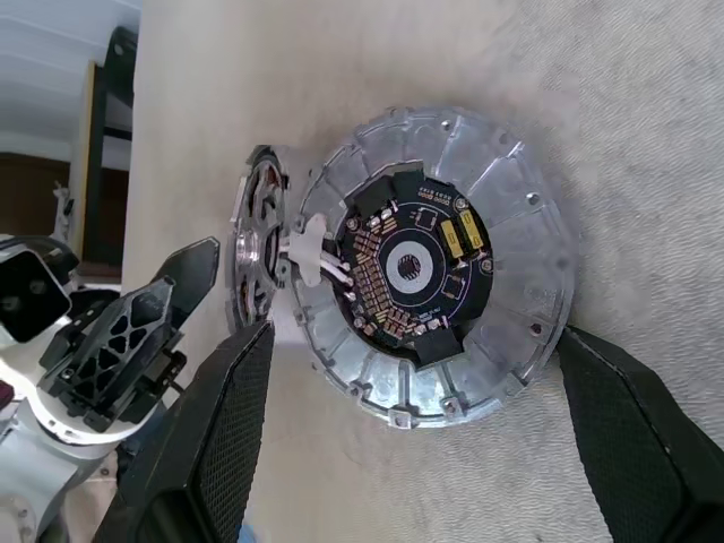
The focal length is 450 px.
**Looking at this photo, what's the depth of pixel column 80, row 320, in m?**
0.217 m

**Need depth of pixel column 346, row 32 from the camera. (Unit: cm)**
20.3 cm

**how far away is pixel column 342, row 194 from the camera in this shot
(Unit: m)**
0.141 m

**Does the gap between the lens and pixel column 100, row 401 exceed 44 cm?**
nope

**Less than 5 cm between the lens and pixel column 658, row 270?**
nope

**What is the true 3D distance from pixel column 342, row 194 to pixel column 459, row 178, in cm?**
4.0 cm

